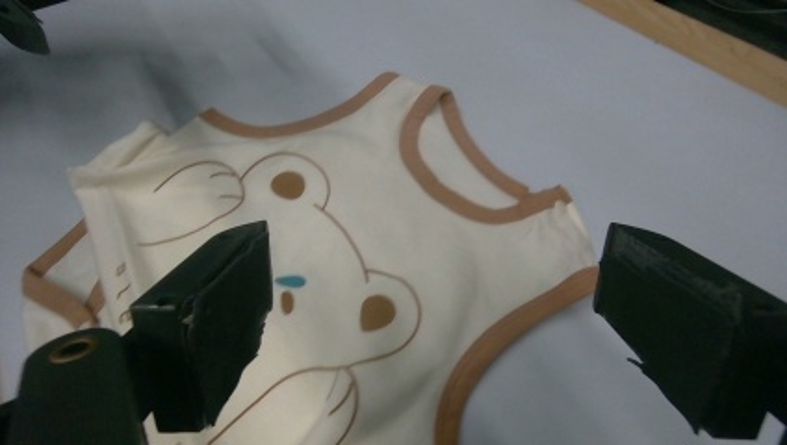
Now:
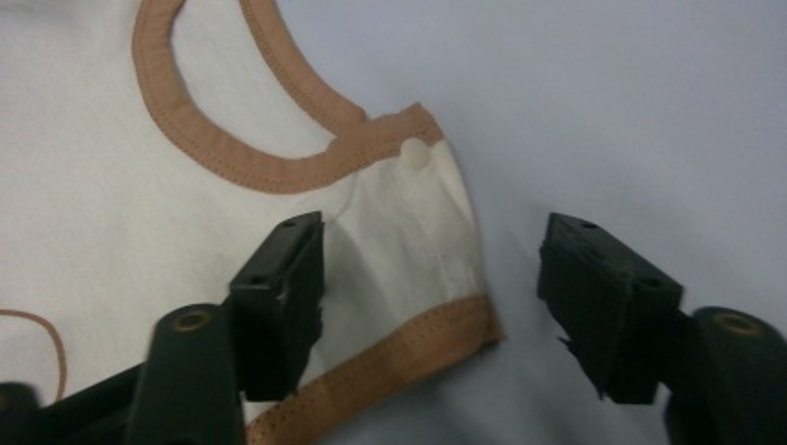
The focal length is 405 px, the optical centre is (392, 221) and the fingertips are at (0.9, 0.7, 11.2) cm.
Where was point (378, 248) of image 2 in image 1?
[550, 247]
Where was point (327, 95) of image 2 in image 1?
[507, 180]
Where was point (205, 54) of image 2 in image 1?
[438, 157]
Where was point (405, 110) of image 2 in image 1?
[554, 187]
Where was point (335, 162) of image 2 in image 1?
[520, 210]
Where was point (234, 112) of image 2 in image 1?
[461, 186]
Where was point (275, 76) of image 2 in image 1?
[477, 170]
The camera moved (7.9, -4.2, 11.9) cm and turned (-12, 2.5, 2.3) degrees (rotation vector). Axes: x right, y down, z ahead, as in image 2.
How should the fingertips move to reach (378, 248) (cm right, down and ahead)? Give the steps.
Match in image 1: (550, 247)
Lens distortion: small
With the camera's turn undone = (550, 247) rotated by (12, -2.5, -2.3) degrees = (531, 156)
Parallax in x = 531 − 378 = 153 px
Pixels from centre = 531 − 392 = 139 px
Depth = (focal length × move right − pixels from centre × move ahead) ÷ parallax = (405 × 7.9 − 139 × 11.9) ÷ 153 = (3199.5 − 1654.1) ÷ 153 = 1545.4 ÷ 153 = 10.1 cm
Right of the camera = (x − centre x) × depth ÷ focal length = (378 − 392) × 10.1 ÷ 405 = -0.3 cm
Down from the camera = (y − centre y) × depth ÷ focal length = (248 − 221) × 10.1 ÷ 405 = 0.7 cm
From the fingertips = (right, down, depth) − fingertips = (-0.3, 0.7, 10.1) − (0.9, 0.7, 11.2) = (-1.2, 0.0, -1.1) cm
Between the fingers? yes
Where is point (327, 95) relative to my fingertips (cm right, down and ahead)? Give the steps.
Match in image 1: (507, 180)
Lens distortion: small
With the camera's turn undone = (507, 180) rotated by (12, -2.5, -2.3) degrees = (489, 88)
Parallax in x = 489 − 327 = 162 px
Pixels from centre = 489 − 392 = 97 px
Depth = (focal length × move right − pixels from centre × move ahead) ÷ parallax = (405 × 7.9 − 97 × 11.9) ÷ 162 = (3199.5 − 1154.3) ÷ 162 = 2045.2 ÷ 162 = 12.6 cm
Right of the camera = (x − centre x) × depth ÷ focal length = (327 − 392) × 12.6 ÷ 405 = -2.0 cm
Down from the camera = (y − centre y) × depth ÷ focal length = (95 − 221) × 12.6 ÷ 405 = -3.9 cm
From the fingertips = (right, down, depth) − fingertips = (-2.0, -3.9, 12.6) − (0.9, 0.7, 11.2) = (-2.9, -4.6, 1.4) cm
Between the fingers? no
